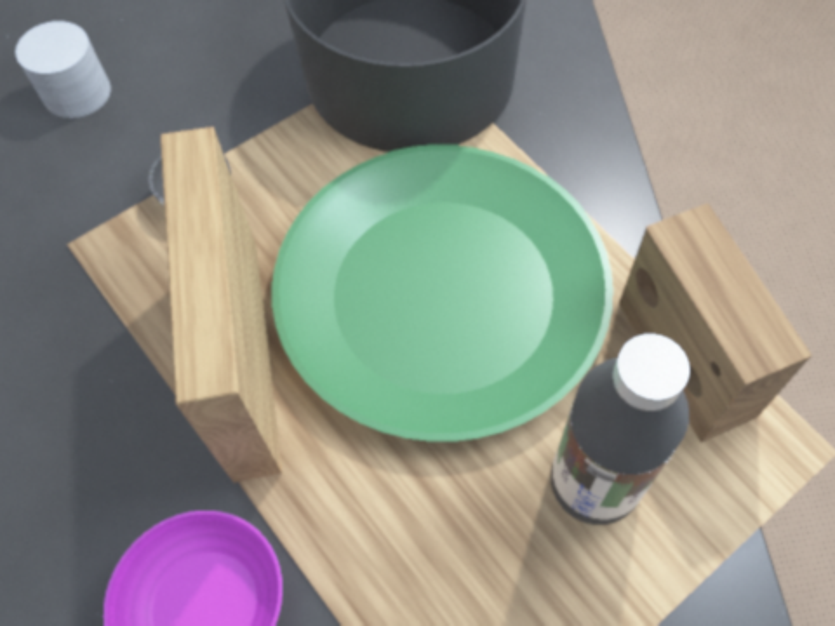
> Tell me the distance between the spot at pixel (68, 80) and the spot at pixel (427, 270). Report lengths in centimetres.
28.3 cm
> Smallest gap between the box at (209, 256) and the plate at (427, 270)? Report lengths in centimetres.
0.8 cm
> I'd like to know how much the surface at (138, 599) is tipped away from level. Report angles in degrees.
44 deg
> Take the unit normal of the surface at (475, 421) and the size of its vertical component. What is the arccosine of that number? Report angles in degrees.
30 deg
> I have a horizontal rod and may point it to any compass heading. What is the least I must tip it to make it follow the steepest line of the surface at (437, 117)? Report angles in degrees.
88 deg
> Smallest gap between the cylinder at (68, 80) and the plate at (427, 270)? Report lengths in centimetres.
18.8 cm
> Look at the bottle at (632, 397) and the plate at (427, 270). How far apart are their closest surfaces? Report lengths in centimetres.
1.9 cm
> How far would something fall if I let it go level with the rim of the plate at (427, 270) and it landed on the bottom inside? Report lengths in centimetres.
1.7 cm
